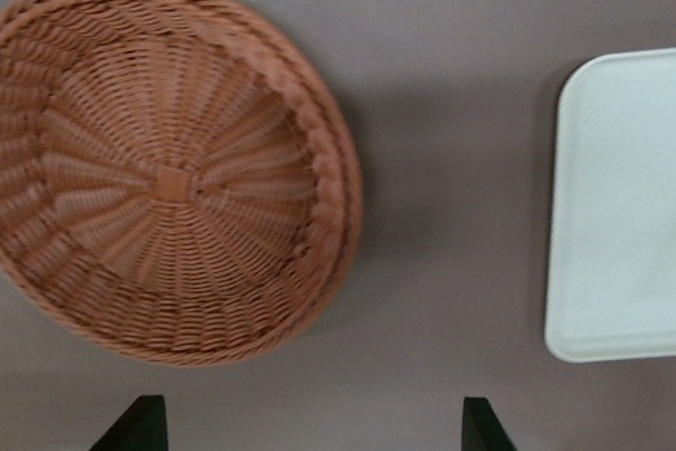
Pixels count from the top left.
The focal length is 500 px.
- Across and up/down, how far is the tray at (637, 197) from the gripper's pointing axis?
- right by 24.0 centimeters, then up by 4.8 centimeters
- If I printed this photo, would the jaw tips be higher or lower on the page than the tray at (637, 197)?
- lower
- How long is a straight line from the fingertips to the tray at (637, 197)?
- ~34.8 centimeters
